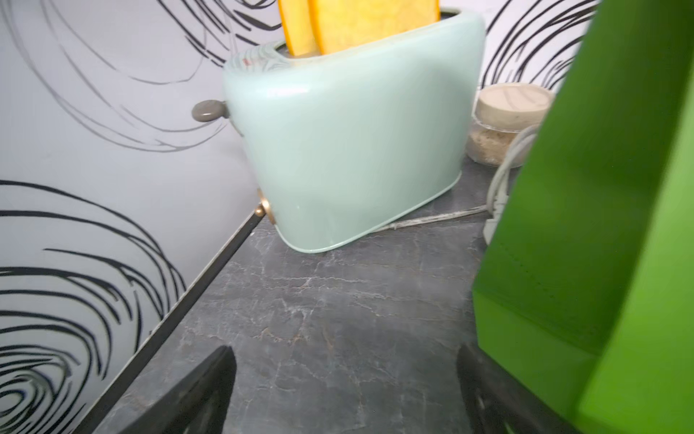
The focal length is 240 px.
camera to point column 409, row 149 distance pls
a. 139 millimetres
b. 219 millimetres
b

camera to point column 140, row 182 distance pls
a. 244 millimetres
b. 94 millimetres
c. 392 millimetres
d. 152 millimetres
a

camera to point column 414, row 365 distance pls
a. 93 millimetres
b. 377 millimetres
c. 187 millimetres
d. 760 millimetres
c

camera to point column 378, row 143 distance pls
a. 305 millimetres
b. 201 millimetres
b

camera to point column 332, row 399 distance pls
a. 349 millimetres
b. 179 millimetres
b

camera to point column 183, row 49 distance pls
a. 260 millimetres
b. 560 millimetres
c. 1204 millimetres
a

